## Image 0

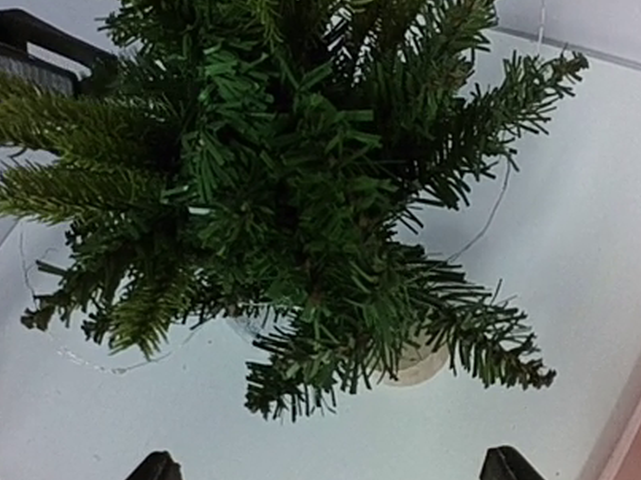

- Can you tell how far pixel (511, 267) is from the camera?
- approximately 42.5 cm
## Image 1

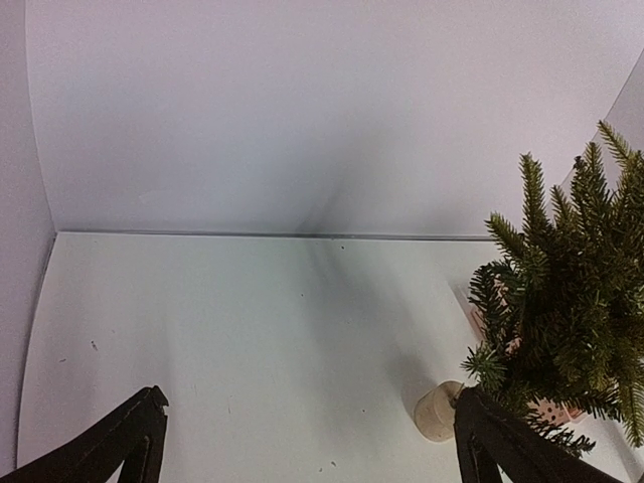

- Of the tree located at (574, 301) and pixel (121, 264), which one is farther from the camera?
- pixel (121, 264)
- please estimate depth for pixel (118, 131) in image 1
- approximately 38.8 cm
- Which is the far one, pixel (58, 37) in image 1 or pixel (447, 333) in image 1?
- pixel (447, 333) in image 1
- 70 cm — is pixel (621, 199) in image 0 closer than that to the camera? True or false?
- true
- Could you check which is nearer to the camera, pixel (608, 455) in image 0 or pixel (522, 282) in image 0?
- pixel (608, 455) in image 0
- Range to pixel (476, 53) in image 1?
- approximately 44.7 cm
